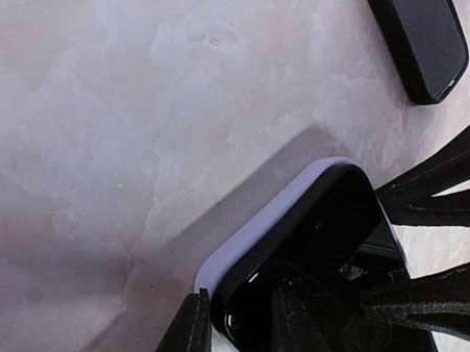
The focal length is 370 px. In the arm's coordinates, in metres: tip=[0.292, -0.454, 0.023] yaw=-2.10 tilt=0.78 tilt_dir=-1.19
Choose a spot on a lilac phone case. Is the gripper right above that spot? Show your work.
Lilac phone case: pixel (262, 222)
Spot straight below the gripper: (240, 307)
Gap right in the image ≈ 0.014 m
Gap up in the image ≈ 0.022 m
Image right, in the arm's axes = (cos(yaw), sin(yaw)) = (cos(-2.10), sin(-2.10)) = (-0.505, -0.863)
Image up, in the arm's axes = (-sin(yaw), cos(yaw)) = (0.863, -0.505)
Move = gap right × image right + gap up × image up = 0.014 × (-0.505, -0.863) + 0.022 × (0.863, -0.505) = (0.012, -0.023) m
Target = tip + move = (0.292, -0.454) + (0.012, -0.023) = (0.304, -0.477) m
Length of the move = √(0.012² + (-0.023)²) = 0.026 m
Lined up (within 0.02 m)? 0.026 ≥ 0.02, so no
